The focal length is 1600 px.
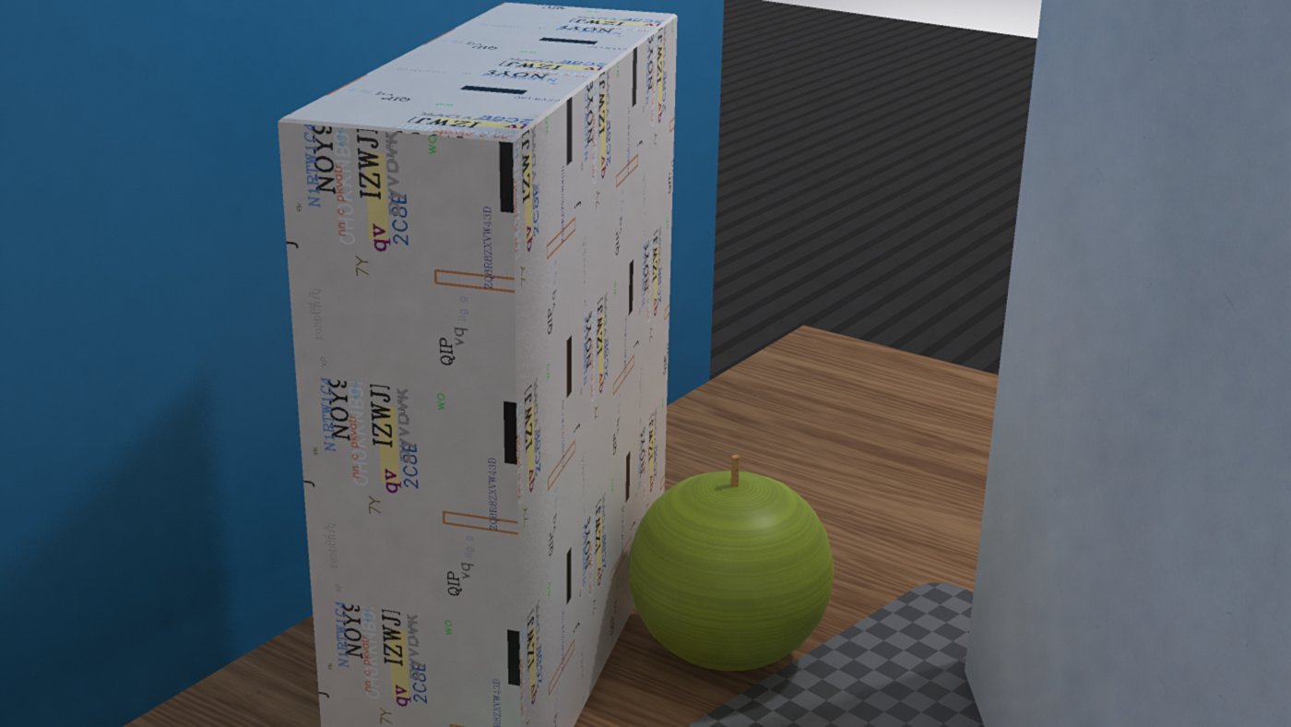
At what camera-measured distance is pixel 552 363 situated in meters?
0.421

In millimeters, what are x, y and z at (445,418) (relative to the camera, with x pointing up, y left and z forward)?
(-14, 50, 401)

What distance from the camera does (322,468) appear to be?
16.37 inches

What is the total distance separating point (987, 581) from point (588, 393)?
0.139m

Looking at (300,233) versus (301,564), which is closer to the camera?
(300,233)

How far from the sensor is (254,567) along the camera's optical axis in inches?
24.09

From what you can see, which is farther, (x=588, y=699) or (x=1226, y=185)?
(x=588, y=699)

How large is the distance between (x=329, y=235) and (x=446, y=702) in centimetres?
13.3

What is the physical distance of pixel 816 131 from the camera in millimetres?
3803

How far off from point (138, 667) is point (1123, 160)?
0.391 m

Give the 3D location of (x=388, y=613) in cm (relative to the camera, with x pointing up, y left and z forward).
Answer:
(-6.7, 6.9, 42.8)

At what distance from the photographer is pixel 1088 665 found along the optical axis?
39.0 cm

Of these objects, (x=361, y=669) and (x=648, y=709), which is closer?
(x=361, y=669)

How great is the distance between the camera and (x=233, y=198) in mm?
559

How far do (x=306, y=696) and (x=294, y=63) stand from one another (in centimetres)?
22.1

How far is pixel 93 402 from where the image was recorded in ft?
1.737

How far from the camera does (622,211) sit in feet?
1.559

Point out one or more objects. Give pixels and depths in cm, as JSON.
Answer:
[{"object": "box", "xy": [481, 361], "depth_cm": 39.2}]
